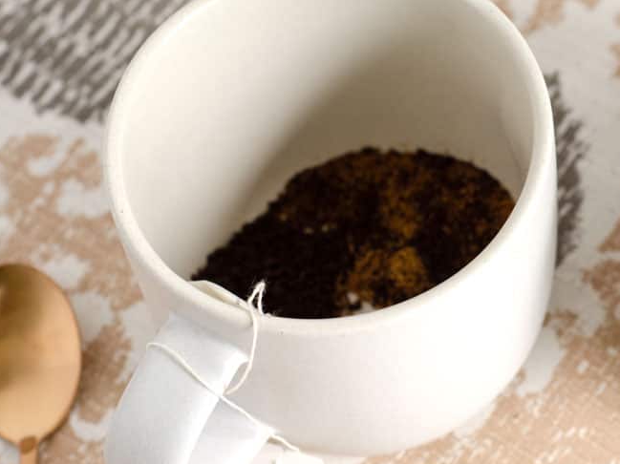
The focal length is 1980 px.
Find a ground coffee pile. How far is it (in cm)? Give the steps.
Pixel: (362, 232)
Opposite edges: (195, 278), (507, 194)
Size in the image = √((507 − 195)² + (278 − 194)²) = 323 px
Real size ≈ 7.2 cm
Distance from the camera = focal length × real size / size in the image = 1980 × 7.2 / 323 = 44.1 cm
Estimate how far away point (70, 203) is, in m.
0.460
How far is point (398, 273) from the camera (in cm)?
43.7
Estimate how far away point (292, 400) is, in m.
0.386
